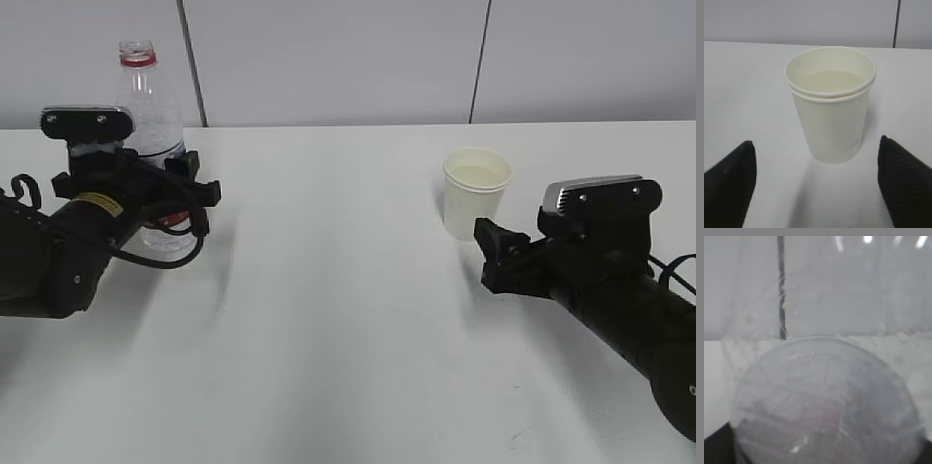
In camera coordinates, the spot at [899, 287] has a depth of 32.9 cm.
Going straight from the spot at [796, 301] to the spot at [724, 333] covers 11.0 cm.
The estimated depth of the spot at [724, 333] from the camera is 32.0 cm.
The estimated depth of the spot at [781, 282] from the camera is 30.2 cm.
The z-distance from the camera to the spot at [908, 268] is 32.2 cm.
